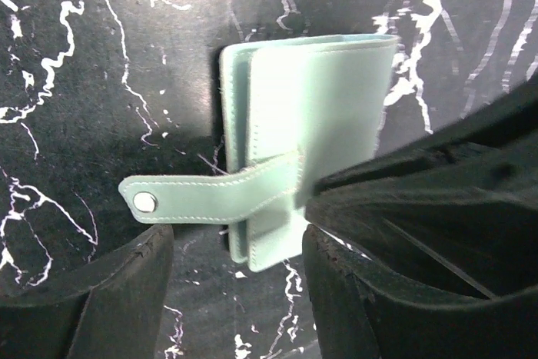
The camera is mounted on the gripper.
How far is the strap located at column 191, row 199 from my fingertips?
Looks like 2.9 centimeters.
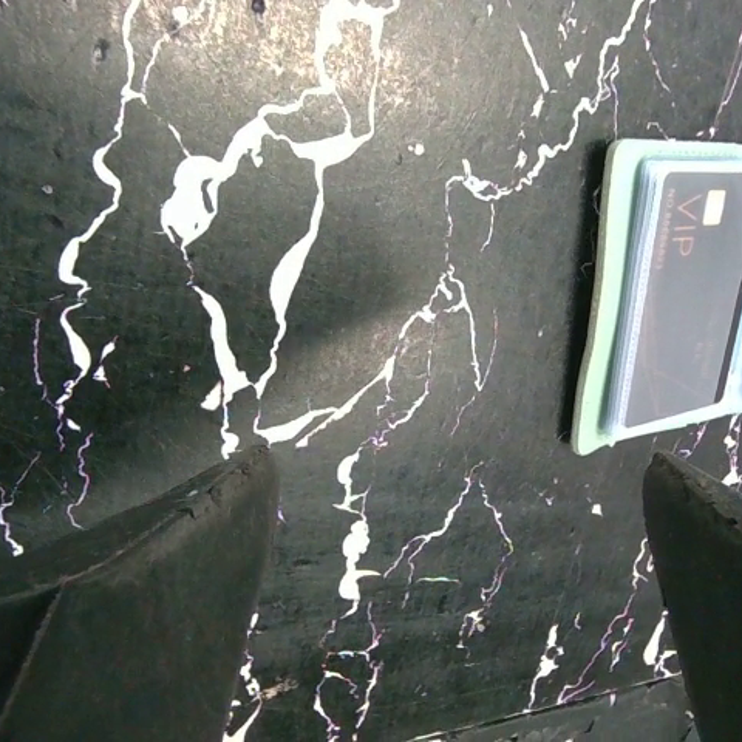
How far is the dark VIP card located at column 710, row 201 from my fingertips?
Looks like 12.8 centimeters.
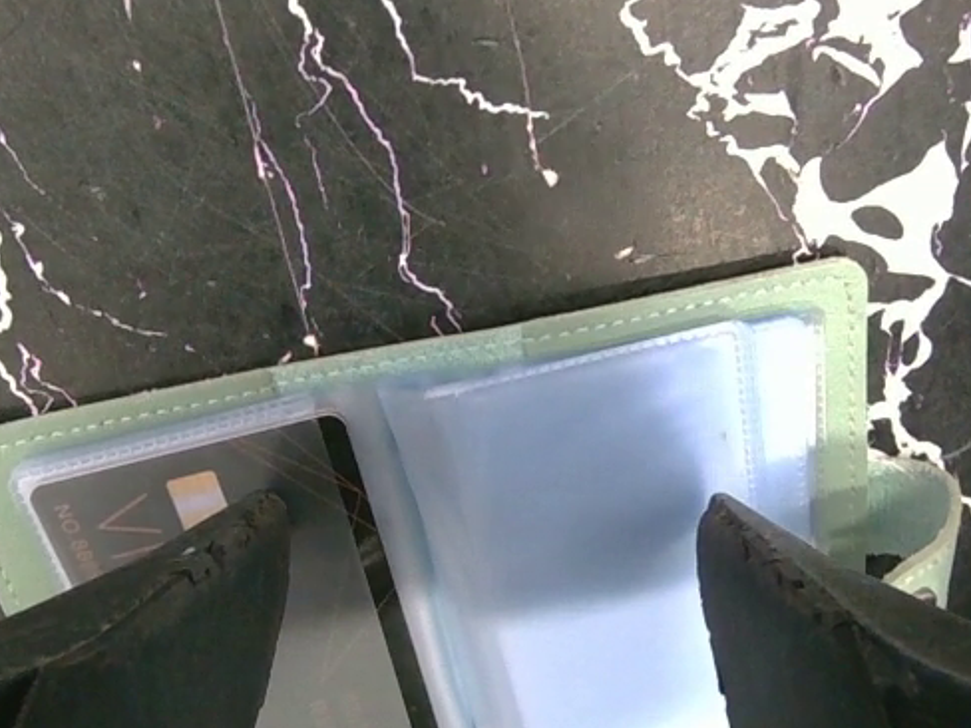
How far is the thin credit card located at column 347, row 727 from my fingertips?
Looks like 5.9 centimeters.
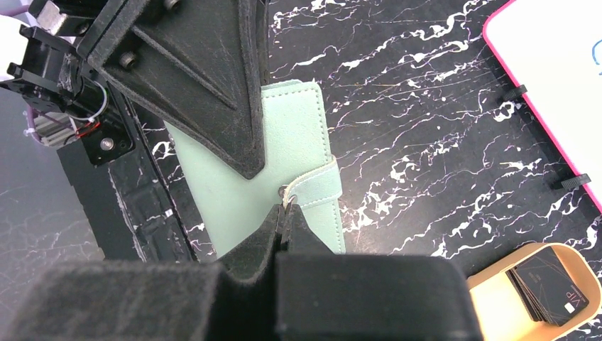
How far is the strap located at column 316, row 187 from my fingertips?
Looks like 2.1 centimeters.
